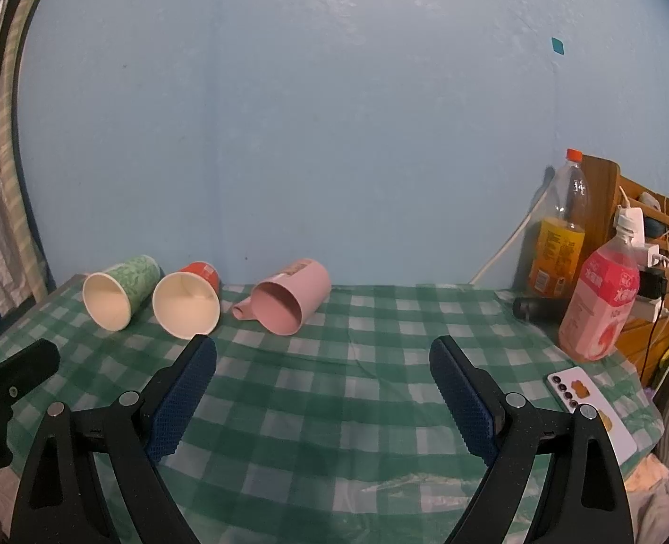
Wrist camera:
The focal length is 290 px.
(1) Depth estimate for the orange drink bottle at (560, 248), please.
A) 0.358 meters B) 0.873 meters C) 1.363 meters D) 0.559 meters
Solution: A
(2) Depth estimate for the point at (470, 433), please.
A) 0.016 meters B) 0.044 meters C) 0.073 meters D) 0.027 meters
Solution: C
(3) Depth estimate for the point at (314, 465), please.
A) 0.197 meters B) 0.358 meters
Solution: A
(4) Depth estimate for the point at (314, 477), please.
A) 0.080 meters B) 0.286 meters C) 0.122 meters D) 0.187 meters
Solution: D
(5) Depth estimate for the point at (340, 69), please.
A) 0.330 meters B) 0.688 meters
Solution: A
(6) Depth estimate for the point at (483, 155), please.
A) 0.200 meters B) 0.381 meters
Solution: B
